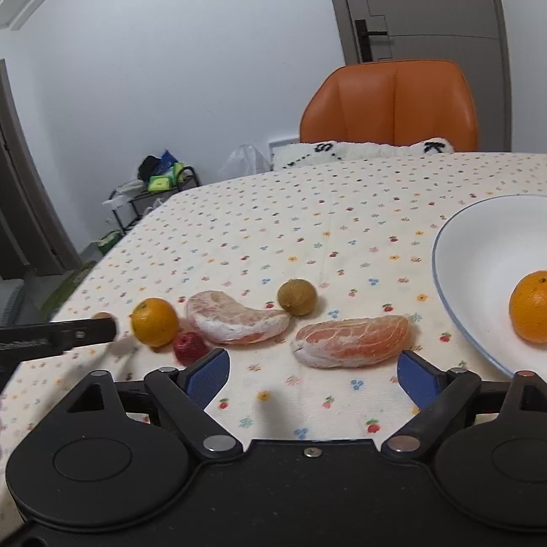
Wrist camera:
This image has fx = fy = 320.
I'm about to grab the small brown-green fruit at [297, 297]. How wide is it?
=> approximately 2.8 cm
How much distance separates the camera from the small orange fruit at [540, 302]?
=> approximately 13.7 cm
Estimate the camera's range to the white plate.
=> approximately 21.4 cm
